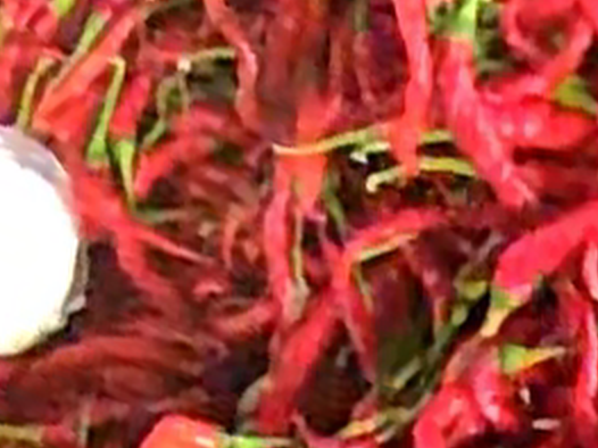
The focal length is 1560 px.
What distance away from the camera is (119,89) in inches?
28.42

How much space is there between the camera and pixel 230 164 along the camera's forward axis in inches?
27.22

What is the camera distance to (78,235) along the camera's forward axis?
2.296 ft

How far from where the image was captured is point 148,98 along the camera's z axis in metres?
0.721

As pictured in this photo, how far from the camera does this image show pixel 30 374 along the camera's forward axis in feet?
2.251

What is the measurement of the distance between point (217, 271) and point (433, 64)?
0.552 ft

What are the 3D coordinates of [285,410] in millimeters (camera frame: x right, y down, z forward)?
(-5, 72, 606)

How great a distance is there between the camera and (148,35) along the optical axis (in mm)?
717

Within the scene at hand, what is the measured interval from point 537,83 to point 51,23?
0.299m

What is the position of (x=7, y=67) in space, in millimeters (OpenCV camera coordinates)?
(-141, -76, 751)

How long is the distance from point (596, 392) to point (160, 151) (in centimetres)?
27.4

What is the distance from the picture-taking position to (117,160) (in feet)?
2.357

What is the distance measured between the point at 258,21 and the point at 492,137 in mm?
205

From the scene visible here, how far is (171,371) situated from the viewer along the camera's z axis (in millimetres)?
658

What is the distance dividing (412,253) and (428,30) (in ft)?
0.347

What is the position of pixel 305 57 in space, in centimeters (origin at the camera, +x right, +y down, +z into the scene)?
(0.3, -7.3, 68.1)

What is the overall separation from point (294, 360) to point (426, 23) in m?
0.156

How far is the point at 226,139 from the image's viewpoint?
692mm
